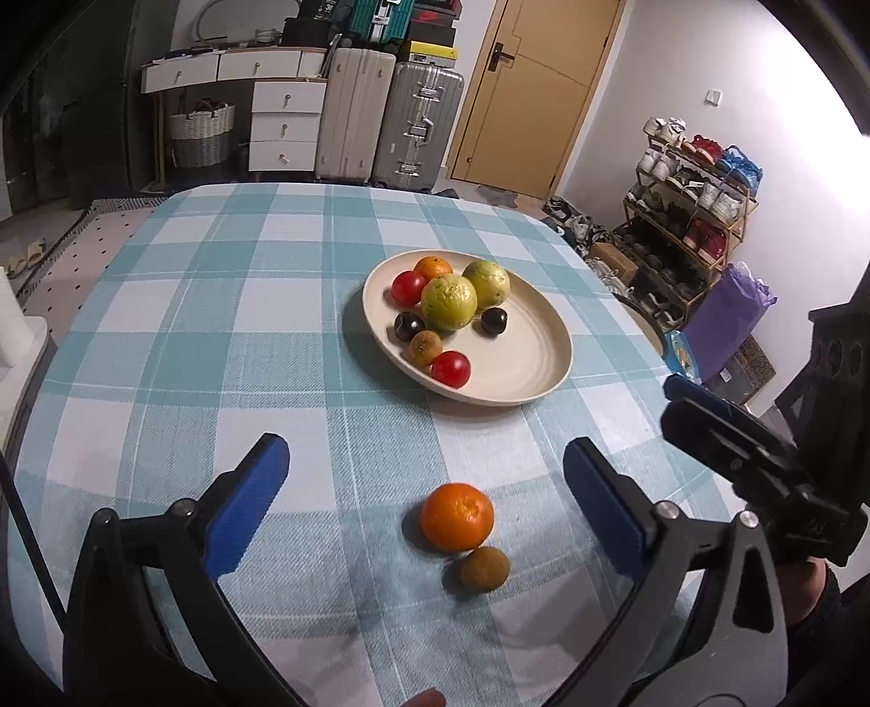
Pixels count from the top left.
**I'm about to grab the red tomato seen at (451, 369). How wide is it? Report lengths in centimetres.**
2.8 centimetres.

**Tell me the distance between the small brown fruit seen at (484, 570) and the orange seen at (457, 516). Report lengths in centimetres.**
3.5 centimetres.

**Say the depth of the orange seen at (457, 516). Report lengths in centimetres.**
15.7 centimetres.

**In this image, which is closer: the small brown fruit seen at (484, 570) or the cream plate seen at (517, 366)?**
The small brown fruit.

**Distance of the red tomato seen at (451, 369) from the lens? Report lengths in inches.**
9.3 inches.

